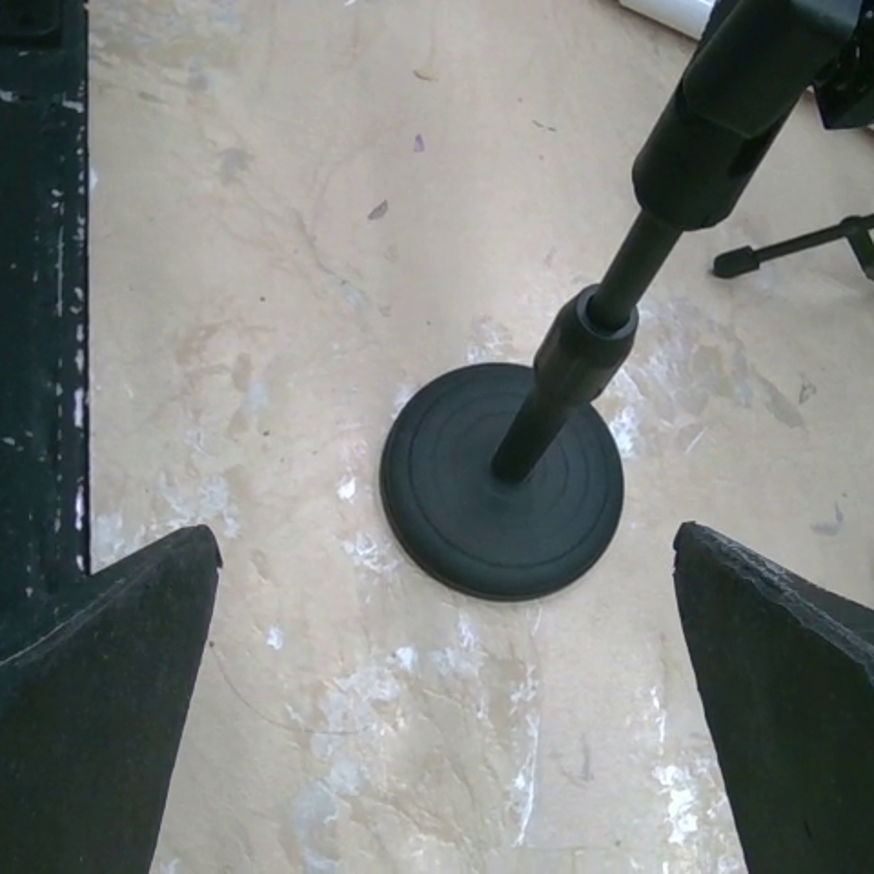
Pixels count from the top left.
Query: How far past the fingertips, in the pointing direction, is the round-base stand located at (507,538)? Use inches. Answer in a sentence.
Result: Along where the gripper points, the separation between its tips and the round-base stand located at (507,538) is 4.8 in.
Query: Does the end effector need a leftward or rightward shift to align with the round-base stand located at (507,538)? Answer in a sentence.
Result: With respect to the fingers, the round-base stand located at (507,538) is located on the right.
